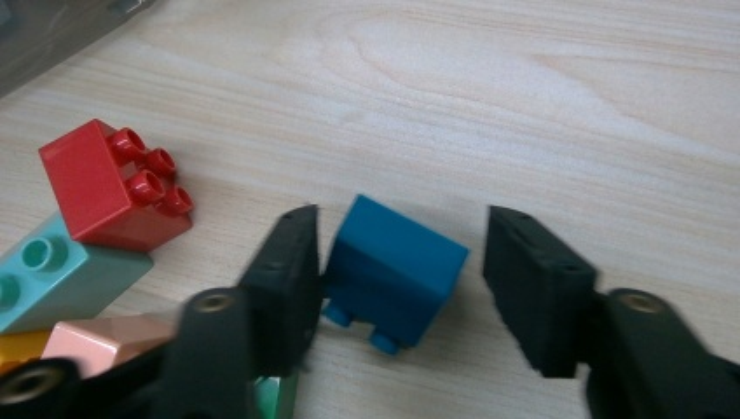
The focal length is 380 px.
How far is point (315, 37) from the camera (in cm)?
14.7
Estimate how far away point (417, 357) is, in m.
0.12
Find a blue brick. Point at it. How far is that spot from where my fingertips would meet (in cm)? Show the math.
Where the fingertips would meet: pixel (399, 231), depth ≈ 11.2 cm
Blue brick: pixel (393, 266), depth ≈ 8.5 cm
Forward = object depth - fingertip depth = 8.5 - 11.2 = -2.7 cm
Right of the fingertips ≈ -0.3 cm
Down from the fingertips ≈ 0.6 cm
Distance = √(forward² + right² + down²) = √((-2.7)² + (-0.3)² + 0.6²) = 2.8 cm
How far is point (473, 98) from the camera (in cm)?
13.6
